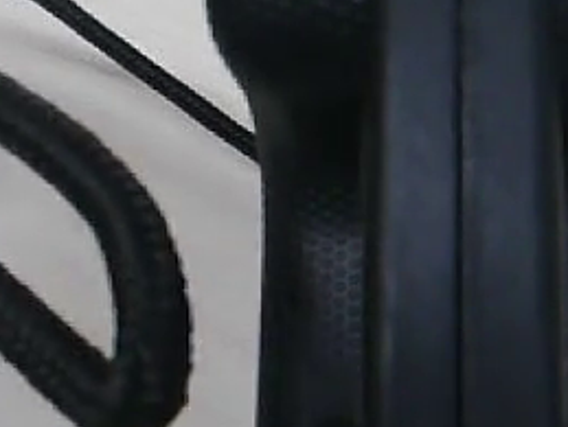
<question>depth of the spot at x=31, y=73</question>
<answer>~38 cm.</answer>
<question>what depth is the spot at x=507, y=294 at</question>
<answer>~10 cm.</answer>
<question>Distance of the spot at x=409, y=377 from the lens?</question>
<answer>~10 cm.</answer>
<question>Nearer to camera: the spot at x=490, y=3, or the spot at x=213, y=279?</question>
<answer>The spot at x=490, y=3.</answer>
<question>So which is further, the spot at x=235, y=40 or the spot at x=198, y=97?</question>
<answer>The spot at x=198, y=97.</answer>
<question>Find the real distance, not the image one, between the spot at x=235, y=40 and the spot at x=490, y=3.</question>
<answer>~3 cm.</answer>
